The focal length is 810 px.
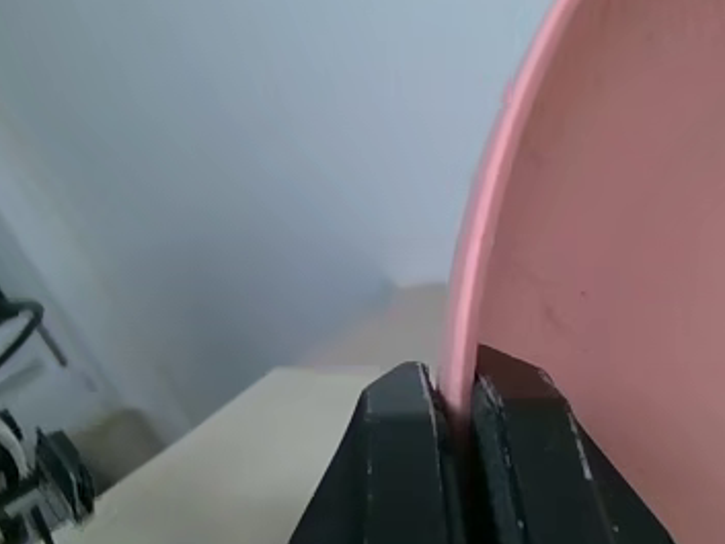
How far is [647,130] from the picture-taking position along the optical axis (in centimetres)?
11.9

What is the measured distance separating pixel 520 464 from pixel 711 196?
0.247 ft

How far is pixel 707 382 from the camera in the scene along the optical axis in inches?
4.79

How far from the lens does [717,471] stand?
0.395ft

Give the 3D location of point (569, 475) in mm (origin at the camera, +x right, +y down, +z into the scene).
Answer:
(18, 17, 68)

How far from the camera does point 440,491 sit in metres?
0.068

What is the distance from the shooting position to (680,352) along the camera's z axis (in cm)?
12.0

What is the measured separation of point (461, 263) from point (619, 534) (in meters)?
0.032

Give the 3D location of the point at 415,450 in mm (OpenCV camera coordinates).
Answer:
(5, 16, 71)

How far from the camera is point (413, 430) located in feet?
0.241

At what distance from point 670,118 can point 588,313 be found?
3.3 cm

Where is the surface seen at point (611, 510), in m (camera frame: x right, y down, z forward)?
(0.021, 0.020, 0.066)

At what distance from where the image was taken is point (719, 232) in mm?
126

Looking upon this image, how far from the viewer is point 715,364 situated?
12.3 cm

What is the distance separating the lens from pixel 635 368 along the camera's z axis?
0.380ft

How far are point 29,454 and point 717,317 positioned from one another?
0.933 feet

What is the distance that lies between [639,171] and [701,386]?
3.4cm
